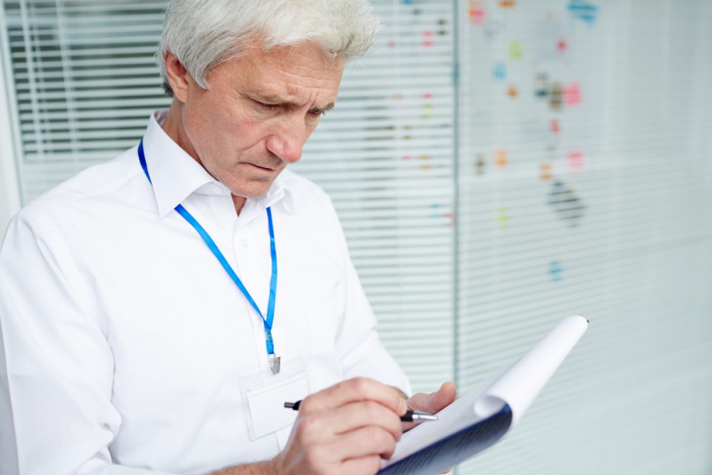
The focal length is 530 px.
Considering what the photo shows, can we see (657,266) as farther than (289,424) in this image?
Yes

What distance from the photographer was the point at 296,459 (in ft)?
2.29

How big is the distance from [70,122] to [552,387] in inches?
90.2

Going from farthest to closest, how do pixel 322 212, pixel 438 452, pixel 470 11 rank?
pixel 470 11 > pixel 322 212 > pixel 438 452

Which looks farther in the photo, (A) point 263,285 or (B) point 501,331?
(B) point 501,331

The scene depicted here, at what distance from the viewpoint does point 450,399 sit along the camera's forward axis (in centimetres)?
94

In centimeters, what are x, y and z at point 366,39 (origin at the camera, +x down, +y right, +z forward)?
(-38, 2, 101)

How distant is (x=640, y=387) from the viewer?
8.80 ft

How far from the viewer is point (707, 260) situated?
281cm

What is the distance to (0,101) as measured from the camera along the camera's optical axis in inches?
68.1

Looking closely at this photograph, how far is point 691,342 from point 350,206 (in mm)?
2076

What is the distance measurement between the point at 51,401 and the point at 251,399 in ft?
1.14

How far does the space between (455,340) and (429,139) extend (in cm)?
86

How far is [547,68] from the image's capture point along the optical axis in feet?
7.20

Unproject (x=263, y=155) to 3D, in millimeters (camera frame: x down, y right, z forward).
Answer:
(-157, -178, 1005)

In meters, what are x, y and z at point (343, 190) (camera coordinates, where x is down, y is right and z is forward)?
(-0.19, -0.05, 2.07)

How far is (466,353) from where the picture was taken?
2.29 metres

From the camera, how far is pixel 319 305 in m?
1.22

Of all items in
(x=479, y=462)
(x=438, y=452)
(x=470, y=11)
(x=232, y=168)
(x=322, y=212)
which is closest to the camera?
(x=438, y=452)

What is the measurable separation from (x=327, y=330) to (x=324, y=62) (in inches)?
23.4

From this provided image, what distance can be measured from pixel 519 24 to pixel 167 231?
1.69m

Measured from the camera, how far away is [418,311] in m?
2.24

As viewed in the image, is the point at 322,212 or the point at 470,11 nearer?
the point at 322,212
